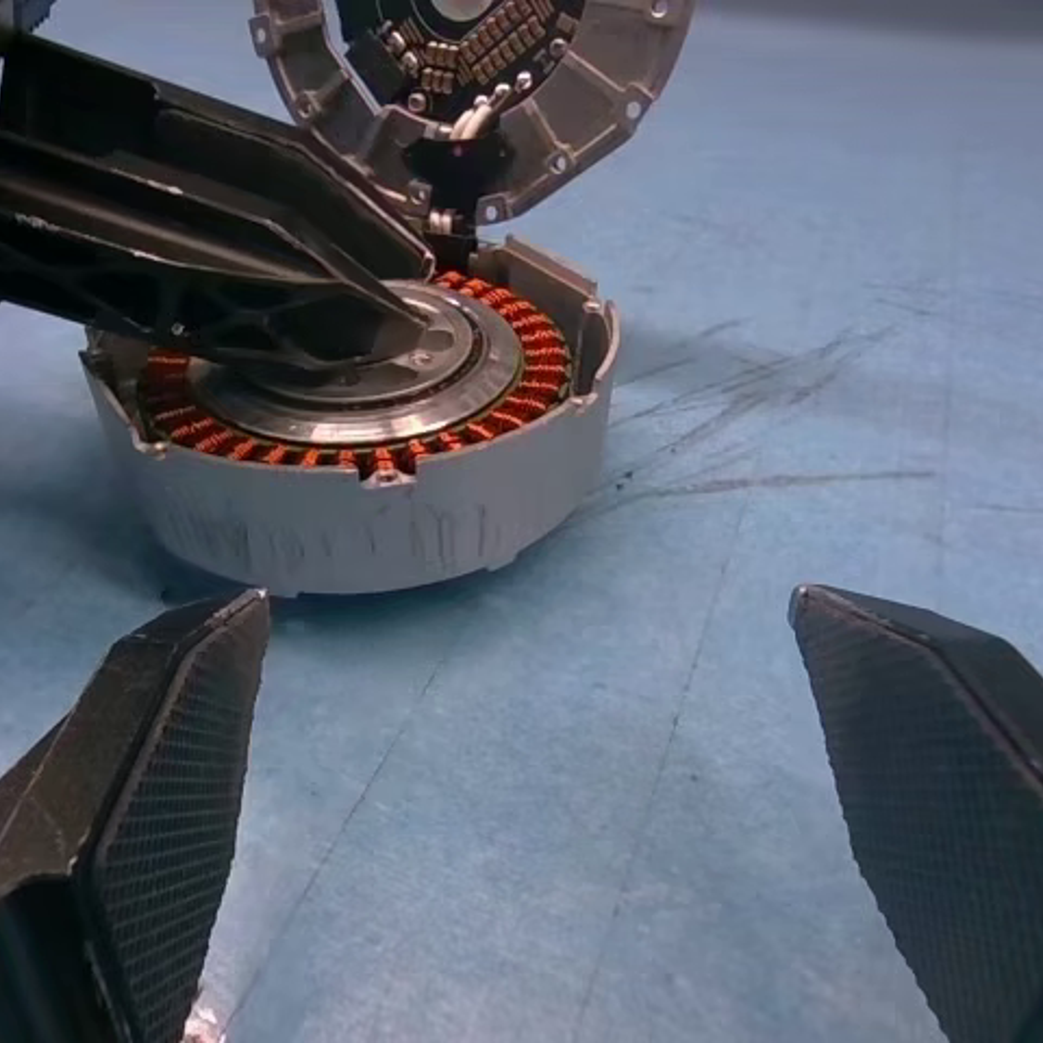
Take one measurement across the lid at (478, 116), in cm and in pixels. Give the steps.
Real span ≈ 7.6 cm
Opposite edges: (292, 116), (644, 116)
Apparent span = 644 - 292 = 352 px
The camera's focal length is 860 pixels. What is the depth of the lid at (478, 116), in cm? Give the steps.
Depth = focal length · real span / apparent span = 860 · 7.6 / 352 = 18.6 cm
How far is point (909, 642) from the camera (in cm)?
8.0
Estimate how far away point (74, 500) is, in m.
0.169
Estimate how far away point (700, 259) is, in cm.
24.2
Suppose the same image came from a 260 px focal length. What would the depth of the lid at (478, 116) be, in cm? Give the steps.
Depth = focal length · real span / apparent span = 260 · 7.6 / 352 = 5.6 cm
